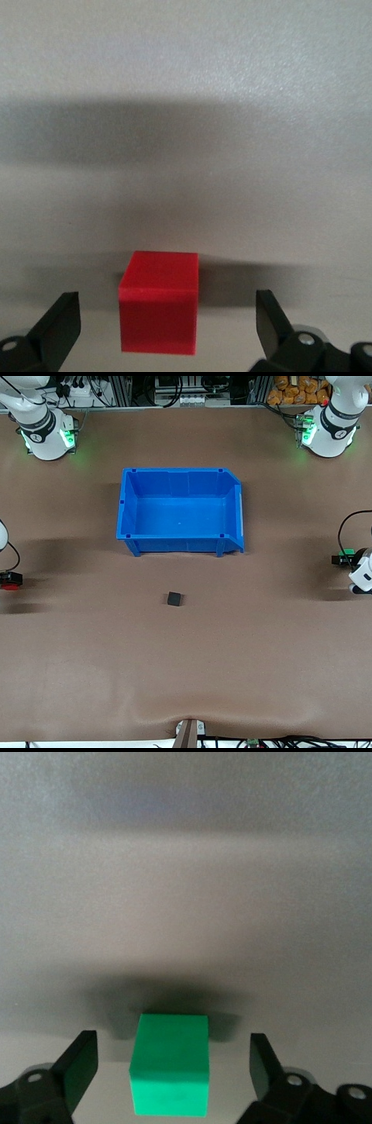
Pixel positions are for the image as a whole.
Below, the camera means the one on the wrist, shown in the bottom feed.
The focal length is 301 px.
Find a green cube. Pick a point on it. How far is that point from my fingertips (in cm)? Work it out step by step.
Where the fingertips would meet: pixel (173, 1054), depth: about 16.4 cm
Green cube: pixel (171, 1074), depth: about 12.3 cm
Ahead = object depth - fingertip depth = 12.3 - 16.4 = -4.1 cm
Right of the fingertips: about 0.2 cm
Down from the fingertips: about -0.7 cm
Total distance = sqrt(ahead^2 + right^2 + down^2) = sqrt((-4.1)^2 + 0.2^2 + (-0.7)^2) = 4.2 cm
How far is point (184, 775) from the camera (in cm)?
9.7
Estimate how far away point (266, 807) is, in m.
0.101
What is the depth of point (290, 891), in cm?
11.6
